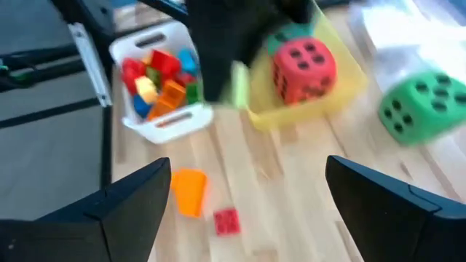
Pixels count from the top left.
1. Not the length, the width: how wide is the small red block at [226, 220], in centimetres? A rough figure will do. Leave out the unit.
3
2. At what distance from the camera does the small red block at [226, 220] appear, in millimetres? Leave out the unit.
327
